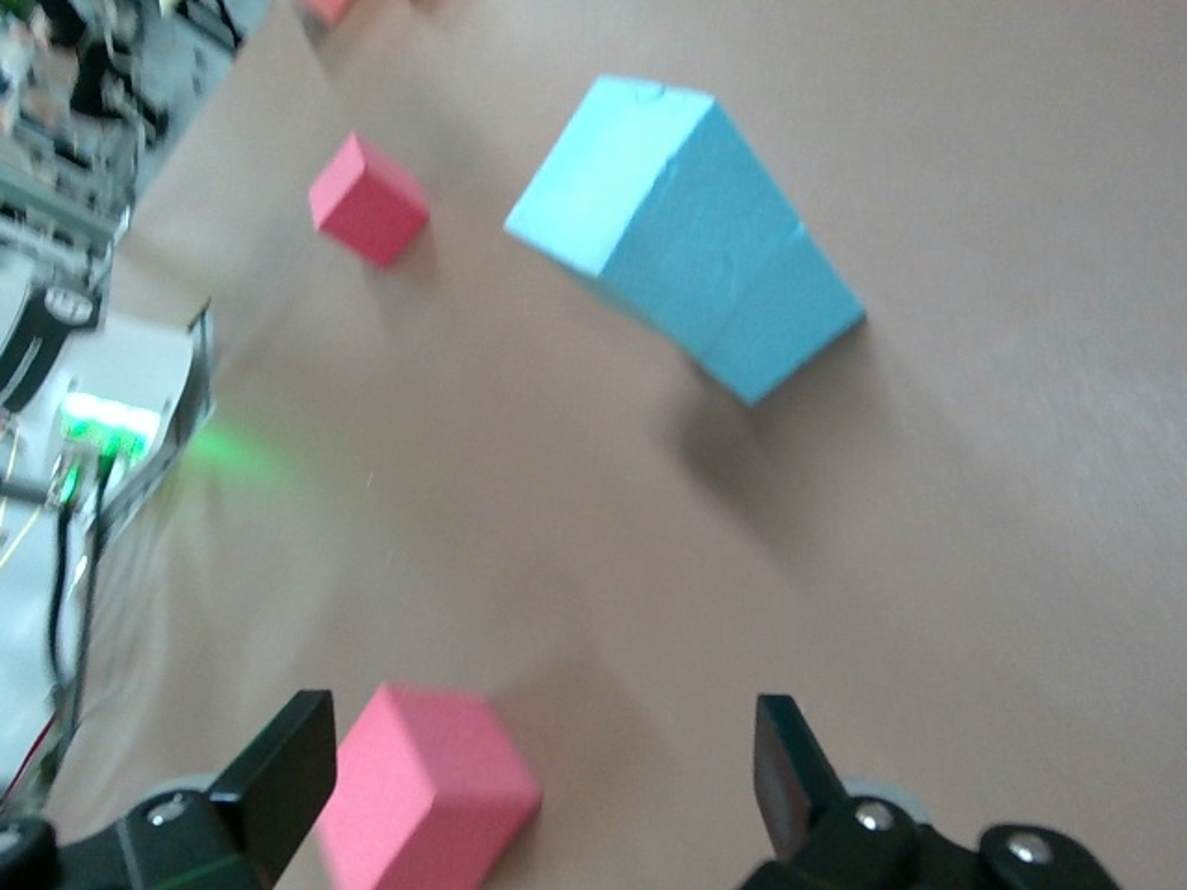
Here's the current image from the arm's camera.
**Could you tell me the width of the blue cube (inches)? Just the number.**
2.4

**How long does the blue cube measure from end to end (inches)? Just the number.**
5.0

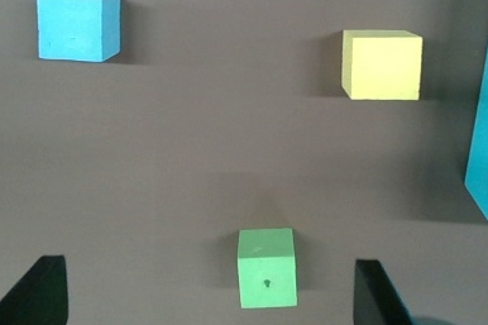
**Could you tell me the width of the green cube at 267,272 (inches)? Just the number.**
2.3

